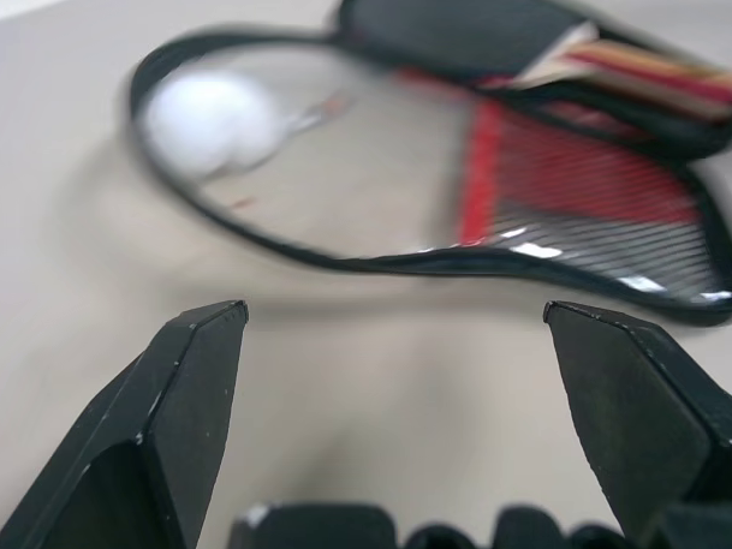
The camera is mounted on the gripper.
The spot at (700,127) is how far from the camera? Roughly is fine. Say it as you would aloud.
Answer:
twenty-three centimetres
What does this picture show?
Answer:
It shows a robot gripper's open dark jaws in front of a blurry, black-trimmed clear case on a light surface.
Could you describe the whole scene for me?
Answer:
Two dark gripper jaws reach in from the bottom corners over a pale, smooth surface. Beyond them lies a blurry clear pouch or case with black edging, with a round white object showing at its left end and red and dark mesh-like material at its right. Some striped, colourful material is visible at the upper right.
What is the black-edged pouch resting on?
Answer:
A pale, smooth surface
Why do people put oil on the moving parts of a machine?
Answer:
Oil reduces friction, so the parts move smoothly and wear out more slowly.
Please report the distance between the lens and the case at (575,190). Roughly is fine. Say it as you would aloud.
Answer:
twenty-one centimetres
